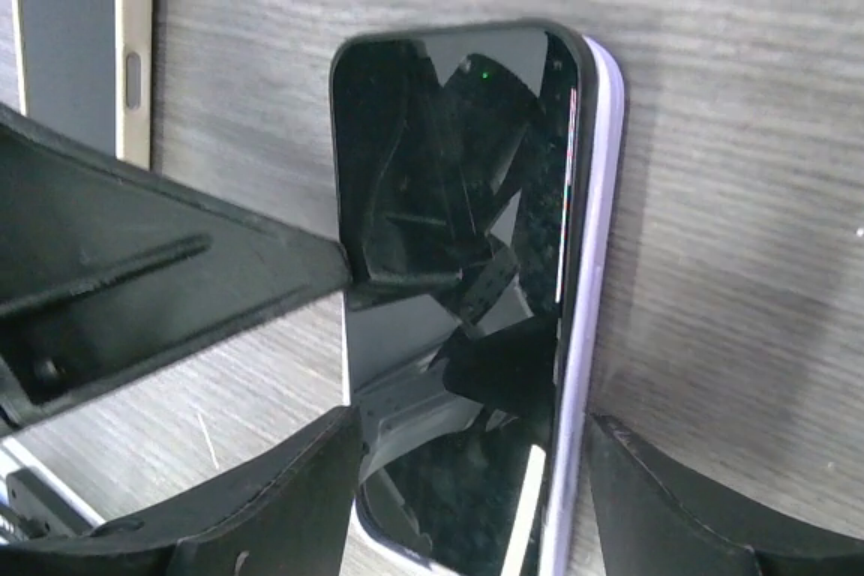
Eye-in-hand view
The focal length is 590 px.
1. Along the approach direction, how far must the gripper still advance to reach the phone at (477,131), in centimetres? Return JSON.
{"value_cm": 4.1}
